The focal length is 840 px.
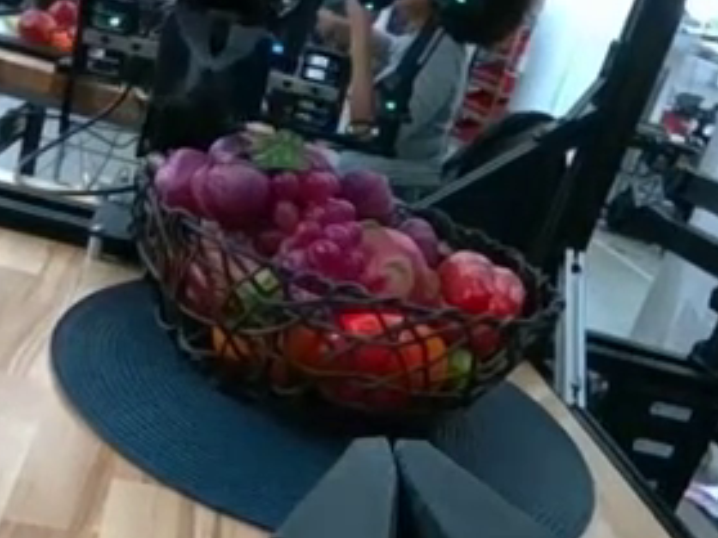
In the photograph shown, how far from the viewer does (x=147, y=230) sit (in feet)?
1.771

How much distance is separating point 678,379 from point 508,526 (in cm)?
83.6

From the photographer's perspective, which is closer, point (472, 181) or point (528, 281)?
point (528, 281)

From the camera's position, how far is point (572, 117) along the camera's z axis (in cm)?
75.7

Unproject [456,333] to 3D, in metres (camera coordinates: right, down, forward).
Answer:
(0.060, 0.040, 0.514)

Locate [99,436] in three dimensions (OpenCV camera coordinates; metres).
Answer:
(-0.142, 0.092, 0.445)

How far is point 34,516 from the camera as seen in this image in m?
0.367

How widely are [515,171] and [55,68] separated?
1.231 metres

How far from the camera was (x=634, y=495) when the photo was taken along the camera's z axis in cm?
57.8

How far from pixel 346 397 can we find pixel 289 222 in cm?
11.9

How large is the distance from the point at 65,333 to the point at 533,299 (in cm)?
32.5

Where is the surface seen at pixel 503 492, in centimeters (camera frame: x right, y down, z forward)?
(9.0, 14.0, 51.6)

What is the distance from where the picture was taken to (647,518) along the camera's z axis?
54.8 cm

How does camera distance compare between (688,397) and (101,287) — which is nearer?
(101,287)

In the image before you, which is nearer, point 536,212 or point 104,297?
point 104,297

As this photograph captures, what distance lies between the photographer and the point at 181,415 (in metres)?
0.488

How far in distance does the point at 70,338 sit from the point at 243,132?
19.2cm

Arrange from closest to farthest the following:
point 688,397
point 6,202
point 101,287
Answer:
point 101,287, point 6,202, point 688,397

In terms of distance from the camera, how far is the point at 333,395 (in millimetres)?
504

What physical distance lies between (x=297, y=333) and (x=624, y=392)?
469mm

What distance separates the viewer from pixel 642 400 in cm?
84.5

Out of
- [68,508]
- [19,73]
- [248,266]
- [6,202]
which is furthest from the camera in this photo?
[19,73]

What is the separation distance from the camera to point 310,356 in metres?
0.496
